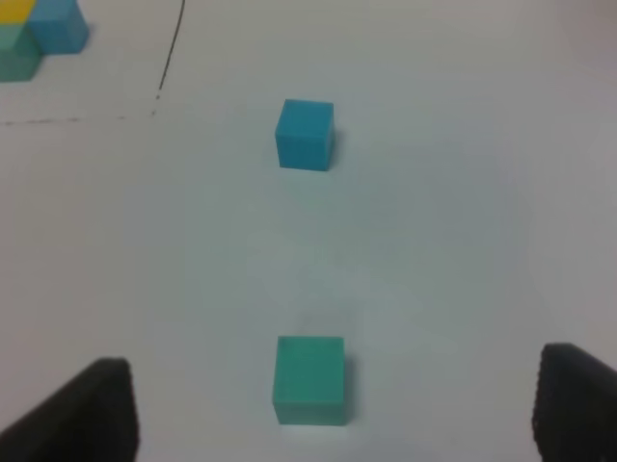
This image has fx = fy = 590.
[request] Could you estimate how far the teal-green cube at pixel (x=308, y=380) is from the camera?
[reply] approx. 313 millimetres
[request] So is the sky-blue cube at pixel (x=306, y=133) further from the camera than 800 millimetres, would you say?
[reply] no
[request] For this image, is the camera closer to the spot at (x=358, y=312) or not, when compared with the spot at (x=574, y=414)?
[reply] no
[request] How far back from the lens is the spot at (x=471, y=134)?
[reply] approx. 481 millimetres
